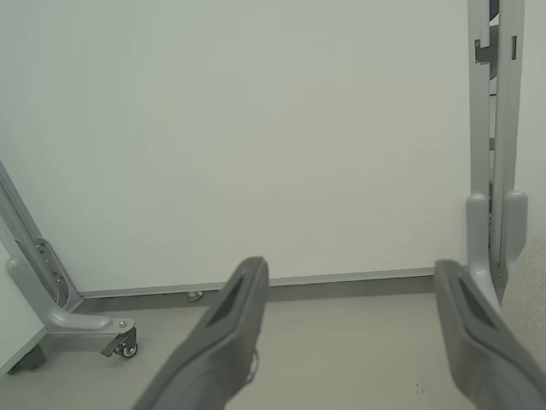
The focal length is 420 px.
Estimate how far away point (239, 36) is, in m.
0.69
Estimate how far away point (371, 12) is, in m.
0.65
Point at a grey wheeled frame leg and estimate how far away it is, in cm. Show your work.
Pixel: (64, 324)
Edges: (17, 285), (136, 351)
Size in pixels = sqrt((136 - 17)^2 + (351 - 285)^2) = 136 px
Real size: about 27.8 cm
Depth = focal length * real size / size in pixels = 420 * 27.8 / 136 = 85.9 cm
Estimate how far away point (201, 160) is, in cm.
81.2
